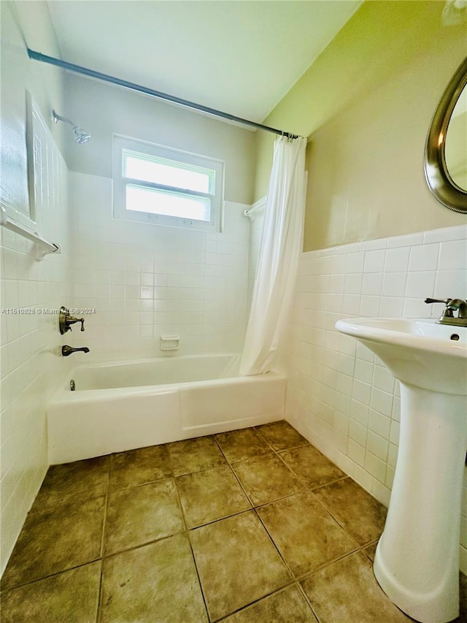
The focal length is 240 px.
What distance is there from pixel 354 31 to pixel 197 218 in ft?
5.04

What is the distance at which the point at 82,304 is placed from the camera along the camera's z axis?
1.93 m

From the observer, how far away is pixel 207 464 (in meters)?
1.33

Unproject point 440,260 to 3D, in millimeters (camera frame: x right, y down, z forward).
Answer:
(806, -199, 931)

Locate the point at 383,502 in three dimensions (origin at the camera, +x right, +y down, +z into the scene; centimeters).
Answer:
(70, 89, 112)

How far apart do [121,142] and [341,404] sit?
2.52 meters

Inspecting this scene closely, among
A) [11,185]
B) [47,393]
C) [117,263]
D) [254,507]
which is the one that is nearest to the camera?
[11,185]

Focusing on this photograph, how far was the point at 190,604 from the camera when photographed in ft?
2.43

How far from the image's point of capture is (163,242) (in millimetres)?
2125

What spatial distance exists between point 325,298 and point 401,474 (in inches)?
36.4

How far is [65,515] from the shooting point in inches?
39.8

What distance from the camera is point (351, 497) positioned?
1155 millimetres

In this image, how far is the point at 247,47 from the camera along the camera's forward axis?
4.98 feet

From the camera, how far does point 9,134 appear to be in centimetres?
87

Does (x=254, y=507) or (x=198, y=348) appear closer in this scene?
(x=254, y=507)

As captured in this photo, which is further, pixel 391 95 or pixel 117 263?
pixel 117 263

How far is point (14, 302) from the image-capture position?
893 millimetres

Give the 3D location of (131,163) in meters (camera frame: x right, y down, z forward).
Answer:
(-0.86, -1.26, 2.02)

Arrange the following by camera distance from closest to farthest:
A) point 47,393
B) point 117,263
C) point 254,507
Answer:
point 254,507, point 47,393, point 117,263

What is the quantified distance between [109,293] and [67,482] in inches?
51.3

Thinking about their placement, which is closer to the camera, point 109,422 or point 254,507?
point 254,507

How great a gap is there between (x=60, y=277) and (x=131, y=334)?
0.73 meters

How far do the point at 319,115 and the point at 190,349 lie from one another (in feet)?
6.73
